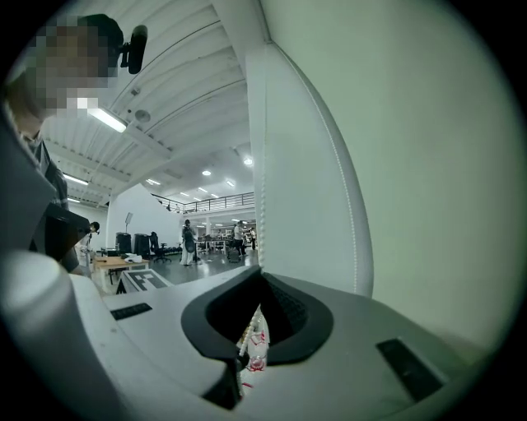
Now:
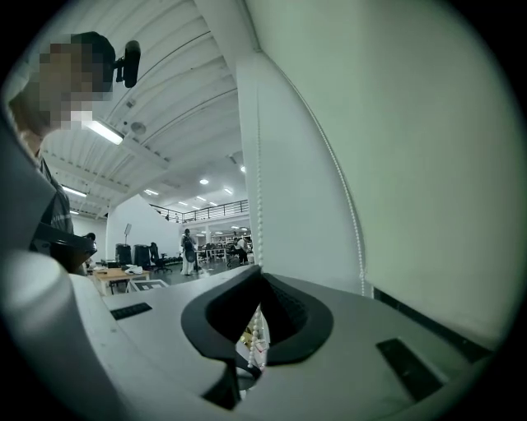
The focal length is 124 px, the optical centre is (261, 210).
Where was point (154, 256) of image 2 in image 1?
[154, 245]
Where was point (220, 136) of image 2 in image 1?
[225, 128]
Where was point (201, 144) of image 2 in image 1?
[205, 134]
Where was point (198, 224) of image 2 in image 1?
[198, 215]
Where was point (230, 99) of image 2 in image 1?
[238, 89]
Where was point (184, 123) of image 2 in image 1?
[189, 113]
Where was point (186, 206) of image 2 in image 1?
[187, 197]
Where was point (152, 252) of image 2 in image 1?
[152, 241]
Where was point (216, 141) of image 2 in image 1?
[221, 132]
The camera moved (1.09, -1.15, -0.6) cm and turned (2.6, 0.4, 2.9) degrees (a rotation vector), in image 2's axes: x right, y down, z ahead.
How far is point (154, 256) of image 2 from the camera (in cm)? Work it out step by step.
In image 1: (154, 245)
Lens distortion: too large to triangulate
Depth by eye ~ 334.1 cm
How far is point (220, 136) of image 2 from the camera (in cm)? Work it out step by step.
In image 1: (225, 128)
Lens distortion: too large to triangulate
Depth by eye ~ 172.6 cm
